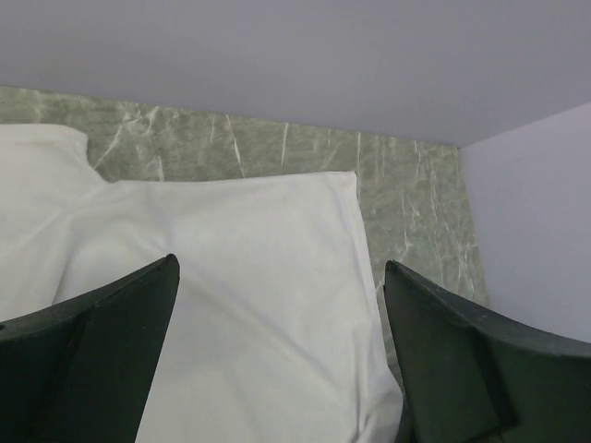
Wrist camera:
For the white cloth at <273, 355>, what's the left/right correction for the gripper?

0.7 inches to the left

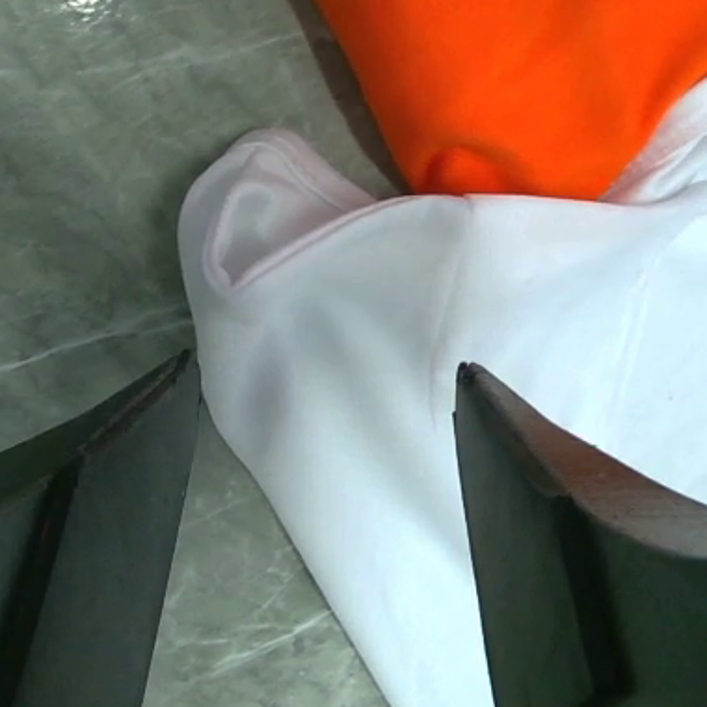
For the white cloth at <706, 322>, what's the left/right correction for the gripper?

6.2 inches to the right

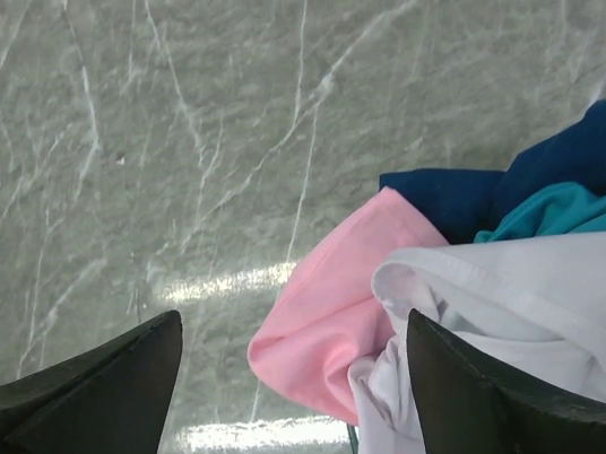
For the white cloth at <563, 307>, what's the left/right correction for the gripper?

5.4 inches to the right

